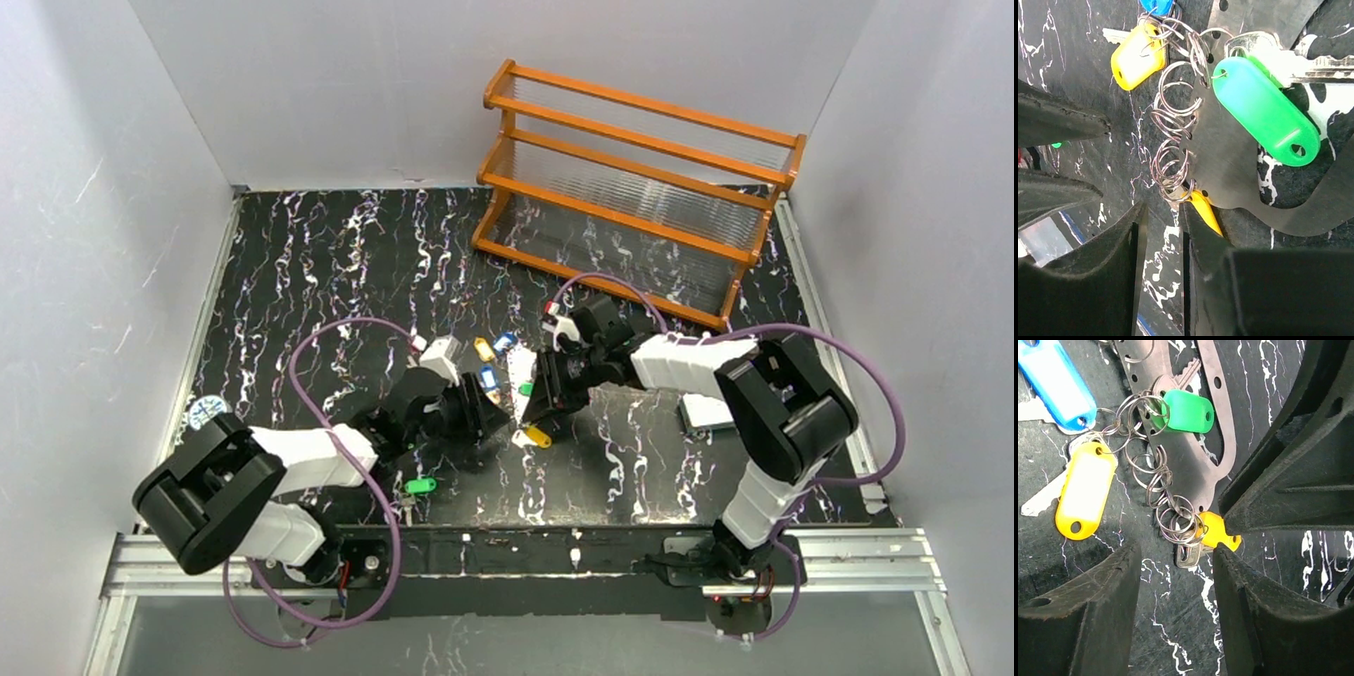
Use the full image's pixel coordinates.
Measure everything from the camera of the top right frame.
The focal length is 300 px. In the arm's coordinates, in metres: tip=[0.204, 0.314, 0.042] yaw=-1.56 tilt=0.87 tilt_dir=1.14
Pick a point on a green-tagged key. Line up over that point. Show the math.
Green-tagged key: pixel (1265, 105)
Spot straight below the gripper: (1195, 187)
Offset right in the picture ≈ 0.038 m
Offset up in the picture ≈ 0.057 m
Picture right, in the arm's axes = (cos(yaw), sin(yaw)) = (cos(-1.56), sin(-1.56)) = (0.011, -1.000)
Picture up, in the arm's axes = (-sin(yaw), cos(yaw)) = (1.000, 0.011)
Move = offset right × picture right + offset up × picture up = 0.038 × (0.011, -1.000) + 0.057 × (1.000, 0.011) = (0.057, -0.037) m
New position = tip + move = (0.204, 0.314) + (0.057, -0.037) = (0.261, 0.277) m
Distance to move = √(0.057² + (-0.037)²) = 0.068 m
Lined up before moving (within 0.02 m)? 0.068 ≥ 0.02, so no
